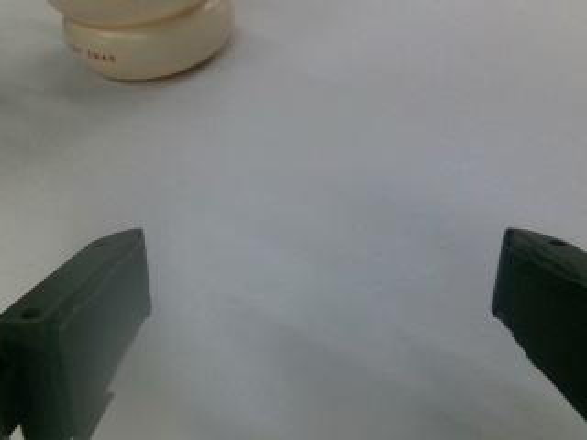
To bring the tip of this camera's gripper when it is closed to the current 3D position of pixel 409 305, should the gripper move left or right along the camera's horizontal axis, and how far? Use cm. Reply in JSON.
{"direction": "right", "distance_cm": 3.2}

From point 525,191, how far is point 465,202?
0.083 feet

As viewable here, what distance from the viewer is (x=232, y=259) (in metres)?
0.150

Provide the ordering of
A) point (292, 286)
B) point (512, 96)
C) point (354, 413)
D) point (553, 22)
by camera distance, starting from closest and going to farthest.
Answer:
point (354, 413) < point (292, 286) < point (512, 96) < point (553, 22)

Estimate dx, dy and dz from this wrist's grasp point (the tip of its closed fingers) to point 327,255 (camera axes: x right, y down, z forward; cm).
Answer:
(0.6, 0.7, 3.6)

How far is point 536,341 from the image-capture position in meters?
0.074

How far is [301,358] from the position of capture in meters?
0.126

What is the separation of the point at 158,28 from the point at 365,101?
115 millimetres

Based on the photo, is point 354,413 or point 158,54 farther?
point 158,54

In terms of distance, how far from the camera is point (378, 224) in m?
0.156

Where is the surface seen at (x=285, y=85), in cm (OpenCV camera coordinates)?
(-0.5, -7.4, 21.9)

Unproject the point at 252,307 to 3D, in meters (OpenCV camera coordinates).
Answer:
(-0.014, 0.030, 0.138)

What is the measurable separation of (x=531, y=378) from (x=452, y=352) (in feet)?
0.073

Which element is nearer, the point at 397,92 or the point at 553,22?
the point at 397,92

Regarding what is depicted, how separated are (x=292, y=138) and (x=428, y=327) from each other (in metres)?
0.105

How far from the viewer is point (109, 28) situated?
203 mm

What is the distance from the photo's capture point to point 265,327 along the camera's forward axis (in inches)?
5.22

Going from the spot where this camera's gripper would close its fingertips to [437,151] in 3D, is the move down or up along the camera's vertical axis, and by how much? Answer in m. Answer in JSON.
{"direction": "up", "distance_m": 0.037}

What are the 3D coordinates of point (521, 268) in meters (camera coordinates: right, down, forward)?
(0.042, 0.009, 0.074)

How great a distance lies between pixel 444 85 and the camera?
209mm

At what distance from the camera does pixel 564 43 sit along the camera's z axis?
0.745ft

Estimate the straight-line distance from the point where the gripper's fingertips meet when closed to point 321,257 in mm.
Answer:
37

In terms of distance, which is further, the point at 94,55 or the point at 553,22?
the point at 553,22

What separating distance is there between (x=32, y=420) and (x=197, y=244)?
0.097m

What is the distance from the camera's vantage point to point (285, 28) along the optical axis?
25.9 centimetres

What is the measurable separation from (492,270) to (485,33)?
169 mm

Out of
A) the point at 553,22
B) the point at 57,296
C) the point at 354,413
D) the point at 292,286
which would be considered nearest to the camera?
the point at 57,296
